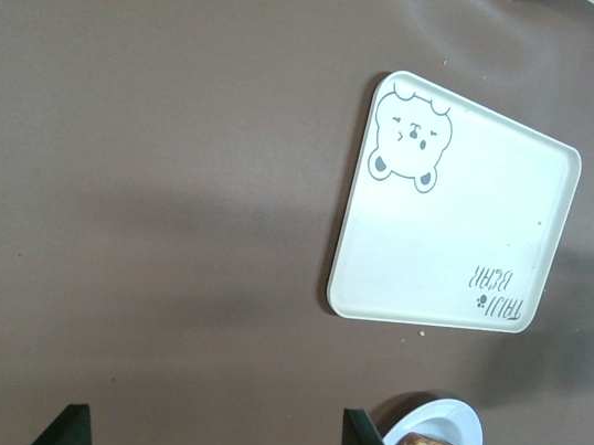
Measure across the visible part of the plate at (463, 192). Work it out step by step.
Physical span ≈ 26.8 cm
Edge pixels: (430, 324), (483, 107)
Span in the image = √((483 - 430)² + (324 - 107)²) = 223 px
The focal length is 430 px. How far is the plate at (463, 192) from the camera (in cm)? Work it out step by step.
Distance = focal length · physical span / span in the image = 430 · 26.8 / 223 = 51.7 cm
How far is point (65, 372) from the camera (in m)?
0.37
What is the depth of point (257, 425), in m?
0.47
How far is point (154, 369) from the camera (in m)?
0.41
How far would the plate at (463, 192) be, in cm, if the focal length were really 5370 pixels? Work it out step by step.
Distance = focal length · physical span / span in the image = 5370 · 26.8 / 223 = 645.4 cm
